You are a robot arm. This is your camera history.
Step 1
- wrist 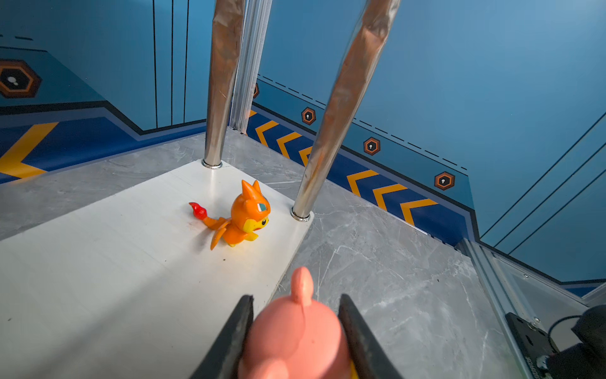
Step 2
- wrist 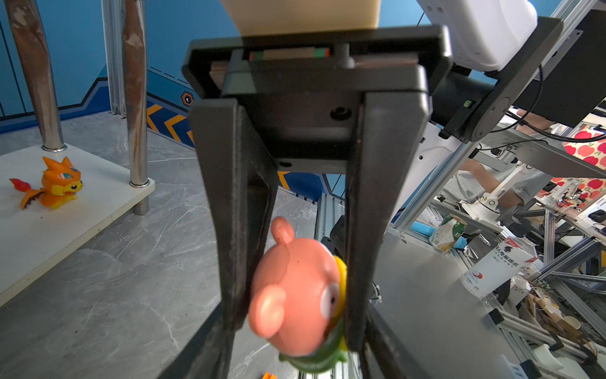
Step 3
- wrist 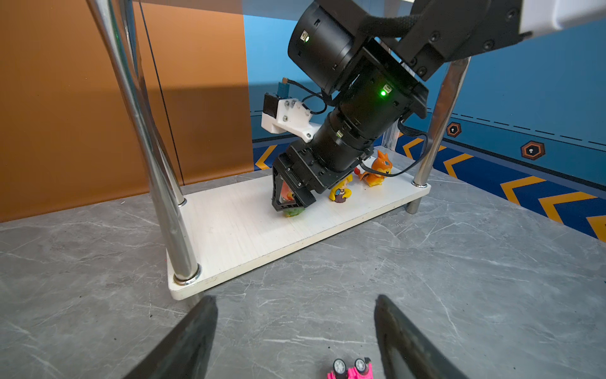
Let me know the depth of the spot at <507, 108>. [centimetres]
57.6 centimeters.

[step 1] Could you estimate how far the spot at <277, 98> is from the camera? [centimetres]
64.2 centimeters.

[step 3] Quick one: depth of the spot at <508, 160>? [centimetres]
59.4 centimeters.

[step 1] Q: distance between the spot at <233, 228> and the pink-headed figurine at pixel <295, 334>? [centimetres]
15.8 centimeters.

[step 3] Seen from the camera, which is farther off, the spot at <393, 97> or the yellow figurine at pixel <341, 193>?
The yellow figurine at pixel <341, 193>.

